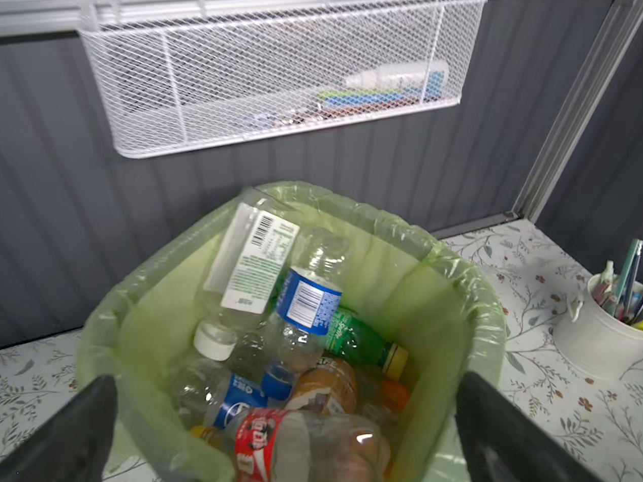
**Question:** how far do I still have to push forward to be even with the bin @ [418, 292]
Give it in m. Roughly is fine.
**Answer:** 0.19 metres along the approach axis.

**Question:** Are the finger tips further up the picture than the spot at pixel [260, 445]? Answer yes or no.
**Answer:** Yes.

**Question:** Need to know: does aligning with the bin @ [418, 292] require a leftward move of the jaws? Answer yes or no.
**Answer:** no

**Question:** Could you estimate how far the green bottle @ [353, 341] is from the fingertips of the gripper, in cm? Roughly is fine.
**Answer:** 29 centimetres in a straight line.

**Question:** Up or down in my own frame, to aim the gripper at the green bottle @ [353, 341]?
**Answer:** The gripper should go down.

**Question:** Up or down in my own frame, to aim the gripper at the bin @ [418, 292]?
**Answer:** The gripper should go down.

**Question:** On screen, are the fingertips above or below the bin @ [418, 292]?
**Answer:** The fingertips appear below the bin @ [418, 292] in the frame.

